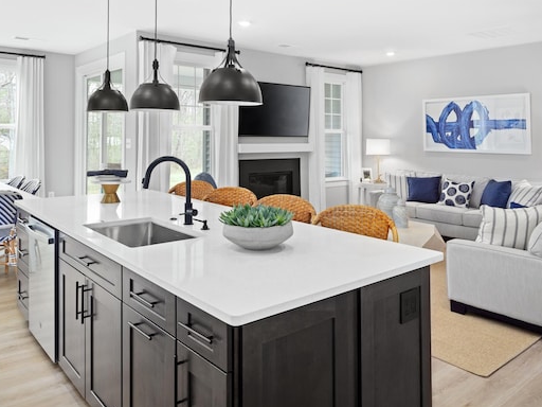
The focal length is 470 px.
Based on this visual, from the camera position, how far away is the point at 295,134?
719 cm

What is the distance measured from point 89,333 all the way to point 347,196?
6.46 m

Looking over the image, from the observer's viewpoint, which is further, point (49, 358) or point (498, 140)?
point (498, 140)

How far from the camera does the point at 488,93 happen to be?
6.63 meters

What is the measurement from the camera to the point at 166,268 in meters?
1.69

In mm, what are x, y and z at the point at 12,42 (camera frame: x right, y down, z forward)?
(-3384, -2097, 6107)

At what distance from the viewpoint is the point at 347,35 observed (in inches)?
229

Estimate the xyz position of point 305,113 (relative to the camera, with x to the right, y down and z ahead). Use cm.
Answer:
(53, -137, 726)

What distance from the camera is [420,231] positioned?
15.5ft

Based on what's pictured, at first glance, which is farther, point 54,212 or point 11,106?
point 11,106

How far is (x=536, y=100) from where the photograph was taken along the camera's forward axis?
618 cm

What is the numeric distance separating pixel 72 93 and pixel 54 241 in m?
4.99

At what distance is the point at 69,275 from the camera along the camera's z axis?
244cm

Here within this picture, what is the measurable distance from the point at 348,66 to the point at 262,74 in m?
1.97

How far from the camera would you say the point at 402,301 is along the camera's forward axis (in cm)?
178

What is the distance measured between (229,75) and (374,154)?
18.5 ft

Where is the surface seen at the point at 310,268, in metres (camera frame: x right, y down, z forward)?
(0.14, 0.23, 1.71)

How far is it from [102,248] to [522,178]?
6.00 meters

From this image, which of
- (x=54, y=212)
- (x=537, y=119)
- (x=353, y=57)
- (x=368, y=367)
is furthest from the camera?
(x=353, y=57)

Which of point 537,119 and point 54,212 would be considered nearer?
point 54,212

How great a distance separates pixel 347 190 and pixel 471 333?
16.5 feet

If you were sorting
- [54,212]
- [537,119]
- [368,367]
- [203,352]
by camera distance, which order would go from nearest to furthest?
[203,352]
[368,367]
[54,212]
[537,119]

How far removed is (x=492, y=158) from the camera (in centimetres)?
666
